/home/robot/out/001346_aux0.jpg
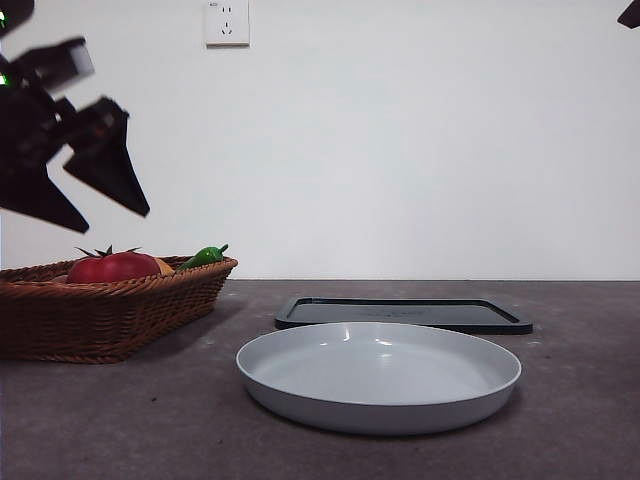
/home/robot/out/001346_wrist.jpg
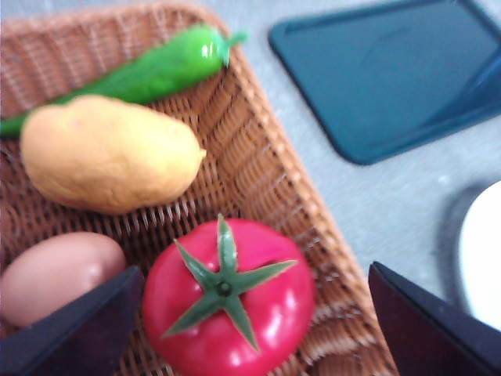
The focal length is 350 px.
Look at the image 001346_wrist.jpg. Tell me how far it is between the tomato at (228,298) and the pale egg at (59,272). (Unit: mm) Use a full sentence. The 3D distance between the tomato at (228,298) and the pale egg at (59,272) comes to 85 mm.
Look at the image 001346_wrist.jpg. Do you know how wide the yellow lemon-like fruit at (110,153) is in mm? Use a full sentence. Edge to edge, the yellow lemon-like fruit at (110,153) spans 62 mm.
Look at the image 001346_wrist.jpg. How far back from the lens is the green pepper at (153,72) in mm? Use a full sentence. The green pepper at (153,72) has a depth from the camera of 222 mm.
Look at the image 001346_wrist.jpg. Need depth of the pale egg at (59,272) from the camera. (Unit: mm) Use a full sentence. The camera depth at the pale egg at (59,272) is 170 mm.
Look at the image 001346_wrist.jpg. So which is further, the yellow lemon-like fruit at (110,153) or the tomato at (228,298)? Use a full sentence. Of the two, the yellow lemon-like fruit at (110,153) and the tomato at (228,298), the farther is the yellow lemon-like fruit.
